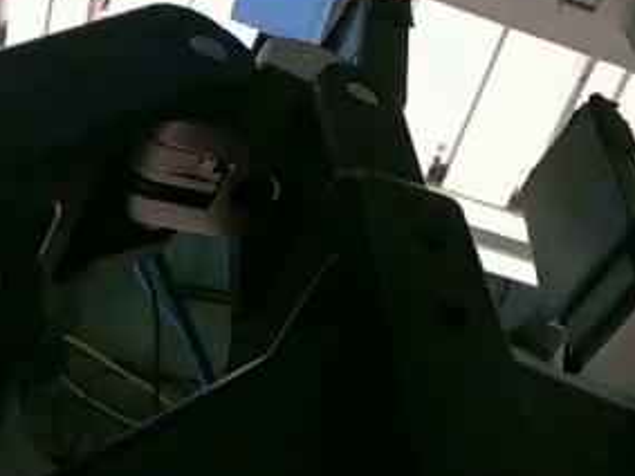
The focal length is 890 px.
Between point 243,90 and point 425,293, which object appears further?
point 243,90

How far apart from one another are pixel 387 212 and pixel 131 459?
3.6 centimetres

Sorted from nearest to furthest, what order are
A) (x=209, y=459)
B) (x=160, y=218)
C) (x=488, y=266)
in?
1. (x=209, y=459)
2. (x=160, y=218)
3. (x=488, y=266)

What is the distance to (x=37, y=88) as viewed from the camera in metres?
0.094

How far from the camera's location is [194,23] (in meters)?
0.114

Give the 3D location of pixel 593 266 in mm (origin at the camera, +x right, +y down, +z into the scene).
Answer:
(40, 4, 128)

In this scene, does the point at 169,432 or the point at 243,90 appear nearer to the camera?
the point at 169,432

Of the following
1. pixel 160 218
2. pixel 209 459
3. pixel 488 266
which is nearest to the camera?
pixel 209 459

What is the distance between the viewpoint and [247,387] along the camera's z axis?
79 millimetres

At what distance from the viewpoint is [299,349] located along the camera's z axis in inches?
3.34

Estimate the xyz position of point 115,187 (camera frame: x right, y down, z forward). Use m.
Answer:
(-0.023, -0.006, 0.106)

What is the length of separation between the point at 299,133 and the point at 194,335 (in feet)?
4.167

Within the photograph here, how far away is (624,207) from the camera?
126mm

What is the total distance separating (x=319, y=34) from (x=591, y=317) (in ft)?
0.323

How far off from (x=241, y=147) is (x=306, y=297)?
2.2 centimetres

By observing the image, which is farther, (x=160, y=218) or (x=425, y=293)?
(x=160, y=218)

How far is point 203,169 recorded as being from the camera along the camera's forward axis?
11.0 centimetres

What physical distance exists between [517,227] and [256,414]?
34.8cm

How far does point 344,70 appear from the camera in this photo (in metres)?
0.121

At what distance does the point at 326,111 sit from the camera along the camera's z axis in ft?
0.364

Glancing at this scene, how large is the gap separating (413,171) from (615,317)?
3.8 centimetres

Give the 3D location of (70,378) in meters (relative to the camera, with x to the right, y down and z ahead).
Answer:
(-0.425, 0.240, 1.646)

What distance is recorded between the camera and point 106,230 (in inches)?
4.13
